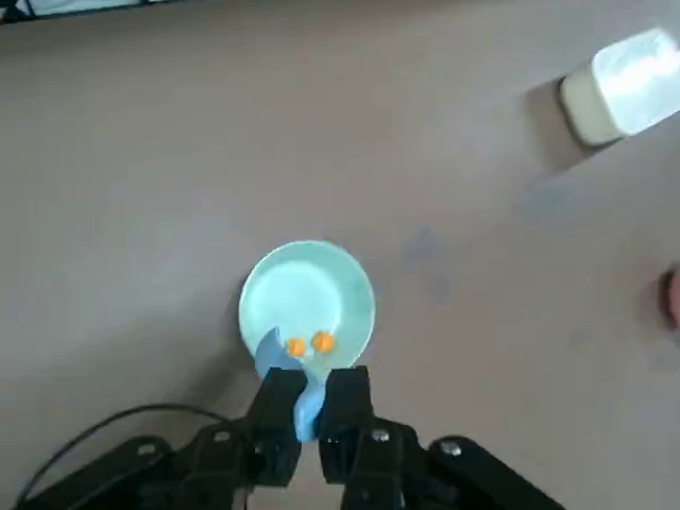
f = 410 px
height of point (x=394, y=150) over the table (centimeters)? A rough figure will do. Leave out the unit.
0
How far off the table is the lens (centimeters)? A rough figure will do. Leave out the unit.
38
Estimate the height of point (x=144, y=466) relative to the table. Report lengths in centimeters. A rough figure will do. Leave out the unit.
27
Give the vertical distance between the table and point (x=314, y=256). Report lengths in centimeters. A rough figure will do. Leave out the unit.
2
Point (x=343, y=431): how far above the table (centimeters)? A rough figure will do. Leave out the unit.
27
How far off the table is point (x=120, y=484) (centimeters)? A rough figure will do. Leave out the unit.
28
